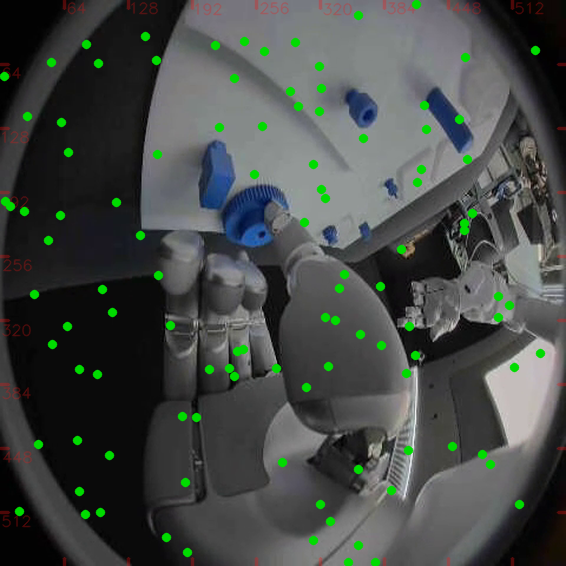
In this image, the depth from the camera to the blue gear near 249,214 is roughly 12.1 centimetres.
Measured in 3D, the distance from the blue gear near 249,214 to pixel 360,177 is 11.9 centimetres.
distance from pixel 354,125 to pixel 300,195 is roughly 7.3 centimetres
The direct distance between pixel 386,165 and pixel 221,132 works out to 16.5 centimetres.
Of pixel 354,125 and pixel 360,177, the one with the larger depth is pixel 360,177.
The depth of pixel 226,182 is 6.9 centimetres.
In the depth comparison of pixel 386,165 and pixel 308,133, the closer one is pixel 308,133.
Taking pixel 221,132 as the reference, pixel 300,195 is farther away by 7.3 centimetres.
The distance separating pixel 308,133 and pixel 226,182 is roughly 6.2 centimetres.
